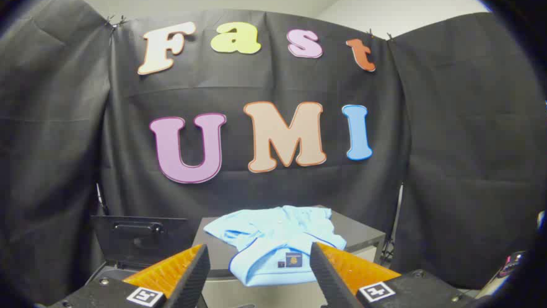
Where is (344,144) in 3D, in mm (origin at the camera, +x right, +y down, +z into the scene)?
(312, -52, 851)

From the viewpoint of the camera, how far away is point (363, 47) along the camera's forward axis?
0.931m

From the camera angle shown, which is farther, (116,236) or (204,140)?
(204,140)

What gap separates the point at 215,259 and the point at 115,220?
403mm

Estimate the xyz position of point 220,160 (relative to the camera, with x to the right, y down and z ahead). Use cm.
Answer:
(-19.8, 2.6, 73.8)

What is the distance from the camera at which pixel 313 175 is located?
819mm

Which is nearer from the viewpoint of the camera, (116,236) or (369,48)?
(116,236)

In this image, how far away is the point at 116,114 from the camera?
2.165ft

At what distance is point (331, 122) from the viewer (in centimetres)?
83.8

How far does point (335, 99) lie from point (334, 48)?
35.8 cm

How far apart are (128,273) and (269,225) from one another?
492 mm

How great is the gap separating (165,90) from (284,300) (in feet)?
2.862

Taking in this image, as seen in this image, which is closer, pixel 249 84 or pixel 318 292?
pixel 318 292

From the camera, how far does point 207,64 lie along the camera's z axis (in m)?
0.741

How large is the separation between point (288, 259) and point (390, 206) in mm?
896

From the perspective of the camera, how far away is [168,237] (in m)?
0.481

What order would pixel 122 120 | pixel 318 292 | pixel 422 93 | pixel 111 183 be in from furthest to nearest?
pixel 422 93 → pixel 122 120 → pixel 111 183 → pixel 318 292

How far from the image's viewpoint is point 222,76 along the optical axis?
0.749 m

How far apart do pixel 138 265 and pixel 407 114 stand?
1461 mm

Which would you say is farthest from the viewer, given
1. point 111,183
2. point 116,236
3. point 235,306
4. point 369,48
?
point 369,48

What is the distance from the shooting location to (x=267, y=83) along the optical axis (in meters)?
0.786

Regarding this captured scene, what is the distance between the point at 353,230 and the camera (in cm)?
37.7

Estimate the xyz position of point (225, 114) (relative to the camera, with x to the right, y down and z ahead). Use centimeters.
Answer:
(-17.9, -17.3, 74.0)
